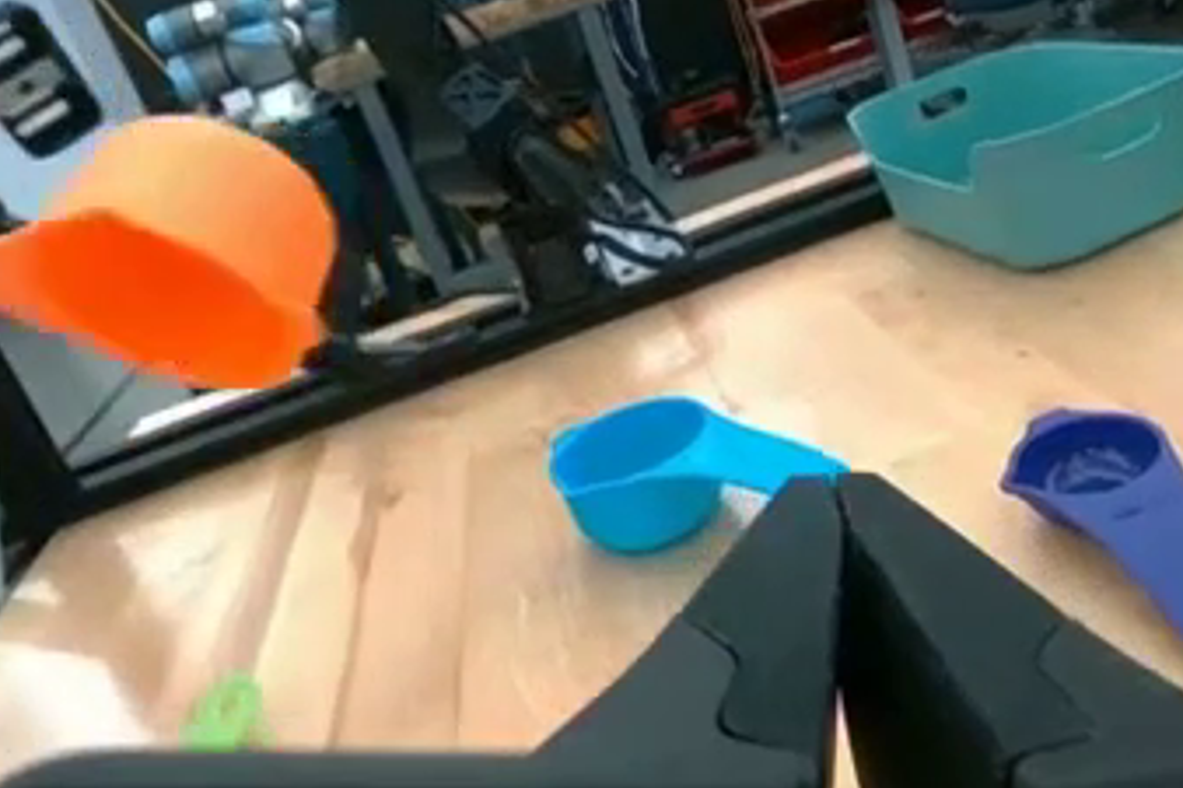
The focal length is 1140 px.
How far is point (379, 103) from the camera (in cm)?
262.6
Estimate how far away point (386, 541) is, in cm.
54.3
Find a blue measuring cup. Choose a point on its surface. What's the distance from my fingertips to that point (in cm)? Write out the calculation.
Where the fingertips would meet: at (827, 517), depth ≈ 10.9 cm
Blue measuring cup: at (645, 464), depth ≈ 47.4 cm
Ahead = object depth - fingertip depth = 47.4 - 10.9 = 36.5 cm
Right of the fingertips ≈ -4.1 cm
Down from the fingertips ≈ 4.0 cm
Distance = √(ahead² + right² + down²) = √(36.5² + (-4.1)² + 4.0²) = 36.9 cm
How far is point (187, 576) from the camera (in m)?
0.578
